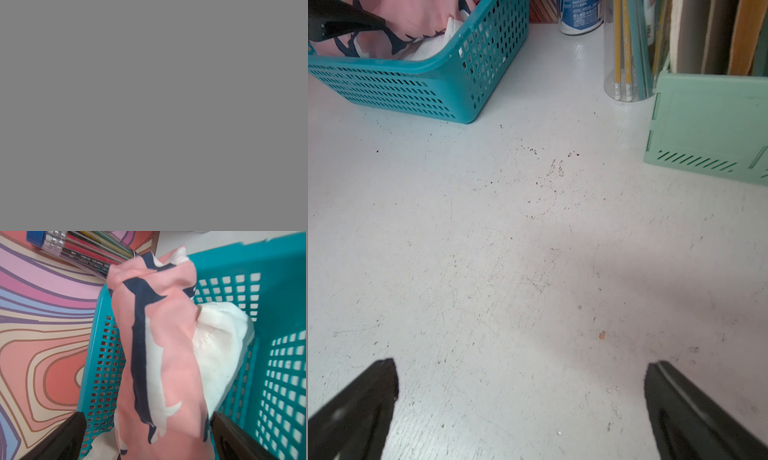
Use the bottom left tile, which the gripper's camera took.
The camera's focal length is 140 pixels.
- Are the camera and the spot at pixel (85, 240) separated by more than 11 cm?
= yes
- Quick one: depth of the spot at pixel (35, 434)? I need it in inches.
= 8.5
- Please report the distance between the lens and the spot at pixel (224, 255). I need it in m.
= 0.119
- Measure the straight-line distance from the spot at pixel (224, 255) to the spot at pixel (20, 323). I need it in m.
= 0.255
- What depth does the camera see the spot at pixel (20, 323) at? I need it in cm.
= 17.6
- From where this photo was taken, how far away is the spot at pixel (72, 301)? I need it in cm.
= 22.2
